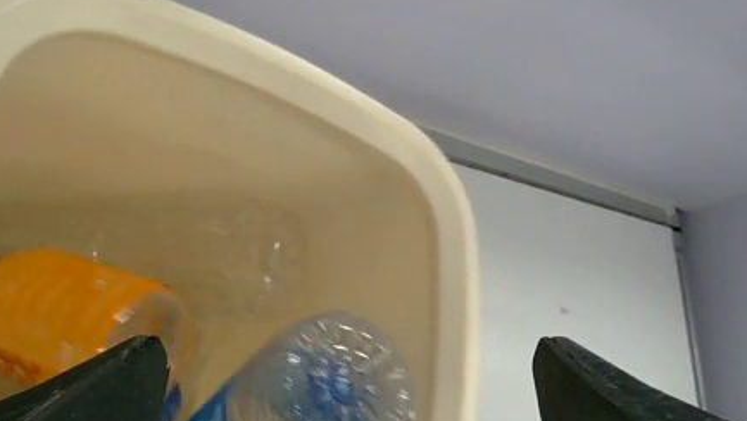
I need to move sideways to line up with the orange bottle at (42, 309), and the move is 0.121 m to the left.
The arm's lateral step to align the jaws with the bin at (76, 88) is 0.106 m to the left.
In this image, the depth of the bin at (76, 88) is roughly 0.253 m.
